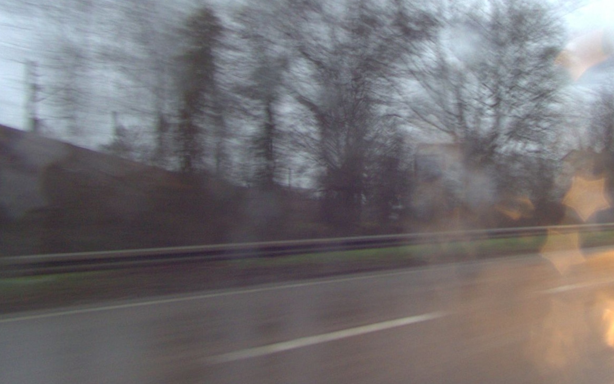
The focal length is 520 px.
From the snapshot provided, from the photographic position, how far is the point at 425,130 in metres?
23.1

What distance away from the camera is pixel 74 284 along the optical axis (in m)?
9.13

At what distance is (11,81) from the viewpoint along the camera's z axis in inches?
429

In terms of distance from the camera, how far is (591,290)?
338 inches

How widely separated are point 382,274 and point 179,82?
6.90 meters

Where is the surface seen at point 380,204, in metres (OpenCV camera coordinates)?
(2.60, 0.41, 18.19)

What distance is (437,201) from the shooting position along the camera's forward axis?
64.4 ft

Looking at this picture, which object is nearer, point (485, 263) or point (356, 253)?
point (485, 263)

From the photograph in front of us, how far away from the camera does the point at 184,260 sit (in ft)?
33.3

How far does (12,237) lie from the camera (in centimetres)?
1108

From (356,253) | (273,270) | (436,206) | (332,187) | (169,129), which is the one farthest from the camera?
(436,206)

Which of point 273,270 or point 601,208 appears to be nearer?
point 273,270

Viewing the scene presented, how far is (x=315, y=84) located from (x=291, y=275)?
27.7 feet

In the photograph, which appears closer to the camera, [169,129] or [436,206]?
[169,129]

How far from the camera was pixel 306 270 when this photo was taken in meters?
11.3

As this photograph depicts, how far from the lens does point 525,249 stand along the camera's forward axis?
15.8 meters

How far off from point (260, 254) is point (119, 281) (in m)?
2.86

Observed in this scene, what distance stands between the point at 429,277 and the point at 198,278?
14.7 ft

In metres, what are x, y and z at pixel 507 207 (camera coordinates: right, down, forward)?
(9.53, 0.70, 24.16)

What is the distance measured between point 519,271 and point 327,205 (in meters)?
8.34

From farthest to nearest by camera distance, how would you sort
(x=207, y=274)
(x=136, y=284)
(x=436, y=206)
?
(x=436, y=206) → (x=207, y=274) → (x=136, y=284)

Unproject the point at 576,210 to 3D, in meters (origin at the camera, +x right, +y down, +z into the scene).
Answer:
(13.77, 0.90, 25.65)

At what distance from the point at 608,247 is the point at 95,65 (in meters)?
15.8
